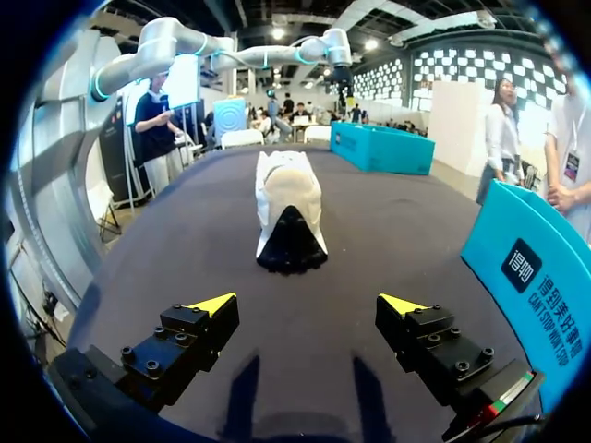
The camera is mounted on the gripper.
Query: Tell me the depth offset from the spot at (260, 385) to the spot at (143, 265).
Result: 10 centimeters more distance.
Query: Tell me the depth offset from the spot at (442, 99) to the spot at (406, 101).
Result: 107 centimeters more distance.
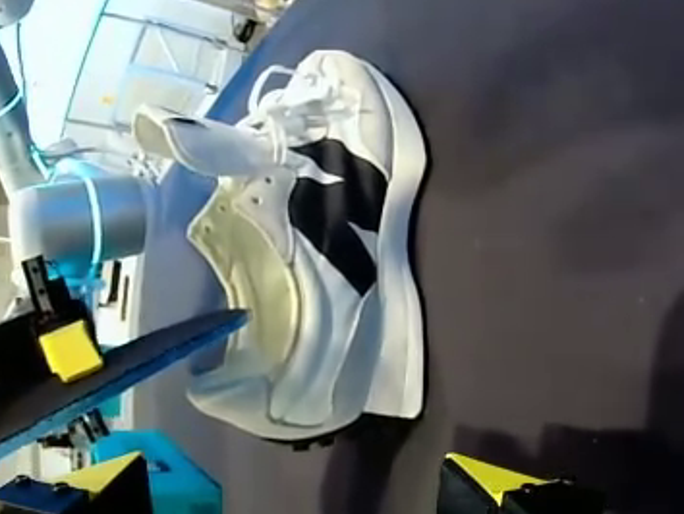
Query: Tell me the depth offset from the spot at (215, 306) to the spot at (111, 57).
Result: 232 centimeters more distance.
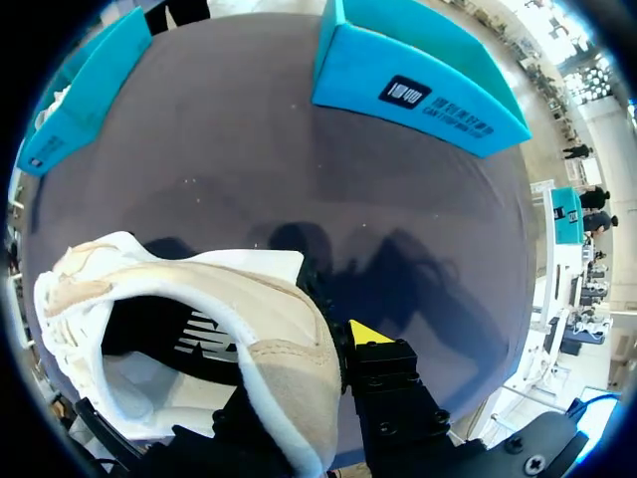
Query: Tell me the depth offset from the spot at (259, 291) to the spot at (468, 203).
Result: 23 centimeters more distance.
